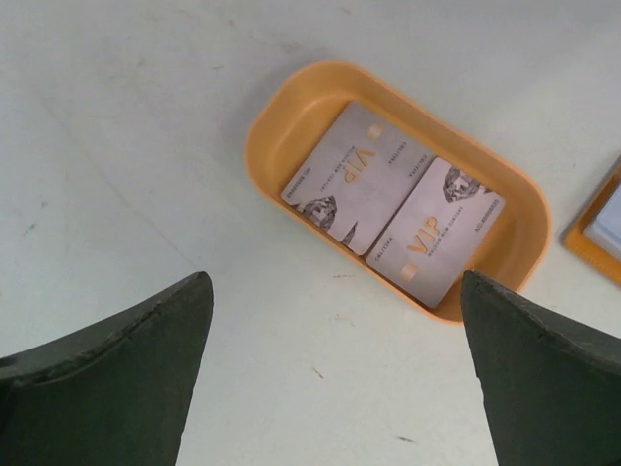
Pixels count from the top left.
[request] With the grey credit card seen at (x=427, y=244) as the goal, is the required motion of the oval orange tray seen at (x=330, y=83) to the left or to the right in the image?
[reply] Right
[request] Is a finger opening of 0.1 metres wide enough for the grey credit card? Return a boolean.
[reply] True
[request] For reaching the oval orange tray seen at (x=330, y=83), does the grey credit card go up or down in the picture?
[reply] Up
